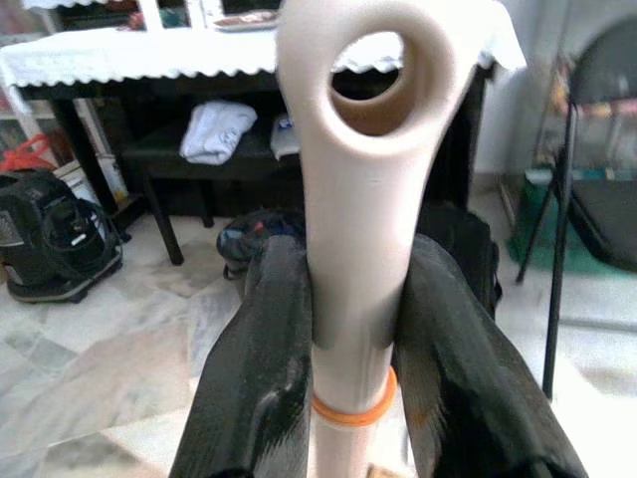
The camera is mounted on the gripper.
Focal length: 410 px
[request] Give me the range from the camera to the surface at (122,76).
[reply] about 42.9 inches
[request] Give me the range from the camera to the surface at (137,428).
[reply] about 36.0 inches
[request] Give me the range from the camera to the surface at (202,71).
[reply] about 40.3 inches
[request] Give me the range from the camera to the surface at (556,78).
[reply] about 47.4 inches
[request] Give me the range from the camera to the surface at (381,60).
[reply] about 35.5 inches
[request] Give me the range from the camera to the surface at (330,244).
[reply] about 2.9 inches
